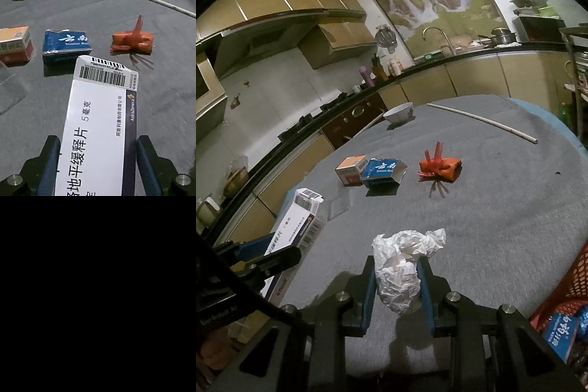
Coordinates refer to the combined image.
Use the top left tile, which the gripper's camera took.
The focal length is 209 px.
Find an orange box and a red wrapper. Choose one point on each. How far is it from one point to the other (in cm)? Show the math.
Orange box: at (8, 46), depth ≈ 32.8 cm
Red wrapper: at (132, 41), depth ≈ 32.8 cm
Gap in the image plane ≈ 20.8 cm
Depth gap = 32.8 − 32.8 = 0.0 cm
Total distance = √(gap in the image plane² + depth gap²) = √(20.8² + 0.0²) = 20.8 cm
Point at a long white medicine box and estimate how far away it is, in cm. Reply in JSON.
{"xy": [100, 153], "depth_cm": 11.6}
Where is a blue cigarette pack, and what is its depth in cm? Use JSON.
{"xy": [65, 44], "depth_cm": 30.8}
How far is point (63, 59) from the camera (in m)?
0.32
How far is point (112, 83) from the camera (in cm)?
14.2
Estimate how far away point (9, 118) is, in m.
0.27
